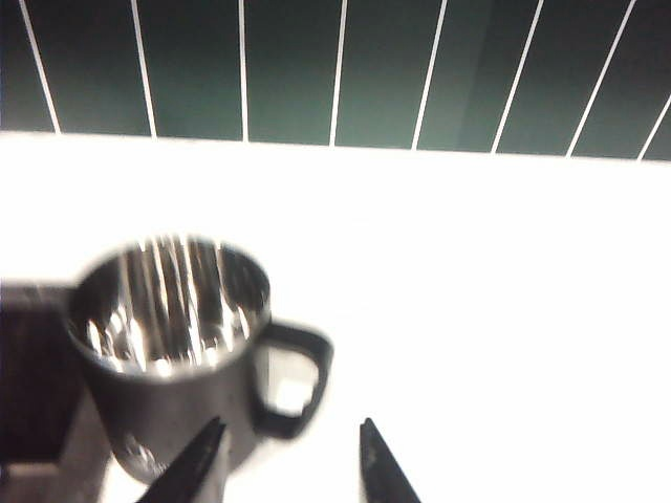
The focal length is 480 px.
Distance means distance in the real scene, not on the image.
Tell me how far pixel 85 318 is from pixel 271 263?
0.627ft

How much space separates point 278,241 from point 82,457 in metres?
0.213

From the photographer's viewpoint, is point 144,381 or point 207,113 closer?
point 144,381

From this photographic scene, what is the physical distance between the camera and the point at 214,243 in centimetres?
23.8

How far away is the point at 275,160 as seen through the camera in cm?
42.5

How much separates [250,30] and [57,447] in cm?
30.6

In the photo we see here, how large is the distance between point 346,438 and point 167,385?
0.130 metres

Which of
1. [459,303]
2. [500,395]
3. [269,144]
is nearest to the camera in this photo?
[500,395]

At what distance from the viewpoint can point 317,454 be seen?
0.267m

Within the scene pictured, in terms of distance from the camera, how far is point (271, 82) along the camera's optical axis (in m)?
0.393

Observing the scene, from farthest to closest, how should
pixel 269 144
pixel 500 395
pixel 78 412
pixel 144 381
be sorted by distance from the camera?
1. pixel 269 144
2. pixel 500 395
3. pixel 78 412
4. pixel 144 381

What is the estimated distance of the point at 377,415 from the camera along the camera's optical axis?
0.289 m

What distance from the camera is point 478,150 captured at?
0.455 metres

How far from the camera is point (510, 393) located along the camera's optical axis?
31.1 cm

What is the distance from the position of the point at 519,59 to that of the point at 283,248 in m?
0.254

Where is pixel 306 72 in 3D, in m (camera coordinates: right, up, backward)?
(-0.029, 0.145, -0.391)

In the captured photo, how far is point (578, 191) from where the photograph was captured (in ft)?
1.573

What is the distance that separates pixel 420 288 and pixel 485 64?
0.196 m

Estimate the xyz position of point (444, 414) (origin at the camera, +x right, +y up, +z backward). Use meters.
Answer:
(0.063, -0.101, -0.294)

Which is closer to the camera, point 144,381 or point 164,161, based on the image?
point 144,381

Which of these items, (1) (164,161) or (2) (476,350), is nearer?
(2) (476,350)

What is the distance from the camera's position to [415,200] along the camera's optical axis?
0.466 m

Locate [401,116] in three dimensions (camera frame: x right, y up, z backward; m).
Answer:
(0.053, 0.119, -0.425)
